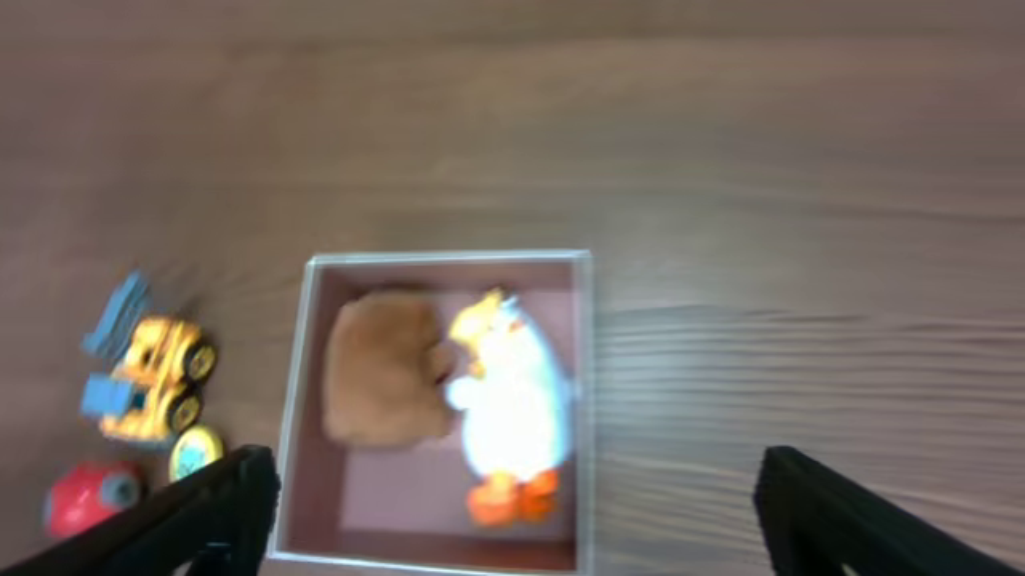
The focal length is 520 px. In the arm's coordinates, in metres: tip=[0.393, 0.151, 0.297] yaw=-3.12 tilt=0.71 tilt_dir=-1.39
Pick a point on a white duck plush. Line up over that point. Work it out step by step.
White duck plush: at (514, 394)
Where the gripper would land: (560, 444)
Gap right in the image ≈ -0.027 m
Gap up in the image ≈ 0.031 m
Image right, in the arm's axes = (cos(yaw), sin(yaw)) = (cos(-3.12), sin(-3.12)) = (-1.000, -0.022)
Image up, in the arm's axes = (-sin(yaw), cos(yaw)) = (0.022, -1.000)
Move = gap right × image right + gap up × image up = -0.027 × (-1.000, -0.022) + 0.031 × (0.022, -1.000) = (0.028, -0.030) m
New position = tip + move = (0.393, 0.151) + (0.028, -0.030) = (0.421, 0.121) m
Length of the move = √(0.028² + (-0.030)²) = 0.041 m
Lined up before the move (within 0.02 m)? 0.041 ≥ 0.02, so no
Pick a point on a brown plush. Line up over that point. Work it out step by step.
Brown plush: at (389, 360)
Where the gripper would land: (560, 444)
Gap right in the image ≈ -0.109 m
Gap up in the image ≈ 0.051 m
Image right, in the arm's axes = (cos(yaw), sin(yaw)) = (cos(-3.12), sin(-3.12)) = (-1.000, -0.022)
Image up, in the arm's axes = (-sin(yaw), cos(yaw)) = (0.022, -1.000)
Move = gap right × image right + gap up × image up = -0.109 × (-1.000, -0.022) + 0.051 × (0.022, -1.000) = (0.110, -0.049) m
New position = tip + move = (0.393, 0.151) + (0.110, -0.049) = (0.503, 0.102) m
Length of the move = √(0.110² + (-0.049)²) = 0.120 m
Lined up before the move (within 0.02 m)? 0.120 ≥ 0.02, so no
